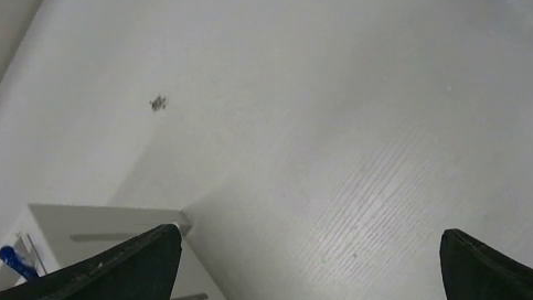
My fingers vs the blue pen at (12, 259): how far apart, left to right? Use cm. A rough figure will do. Reply in plain English. I need to move sideways to line up with the blue pen at (12, 259), and the move is 17cm left.
I need the approach-axis distance from the fingertips to the blue pen at (12, 259). Use cm. A rough figure will do. Reply in plain English. Moving straight along its axis, the tool tip reaches the level of the blue pen at (12, 259) after 4cm.
